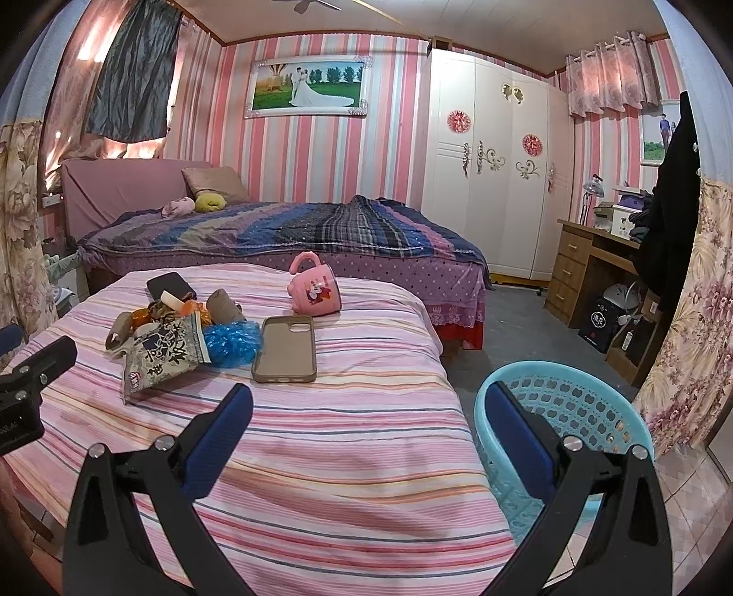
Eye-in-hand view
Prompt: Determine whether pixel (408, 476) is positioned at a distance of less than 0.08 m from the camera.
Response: nope

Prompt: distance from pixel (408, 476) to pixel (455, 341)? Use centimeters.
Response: about 100.3 cm

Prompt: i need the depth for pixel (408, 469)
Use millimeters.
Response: about 197 mm

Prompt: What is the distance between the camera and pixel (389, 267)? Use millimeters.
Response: about 1008 mm

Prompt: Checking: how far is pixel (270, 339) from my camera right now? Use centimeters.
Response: about 36.7 cm

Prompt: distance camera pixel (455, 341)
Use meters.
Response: about 1.135 m

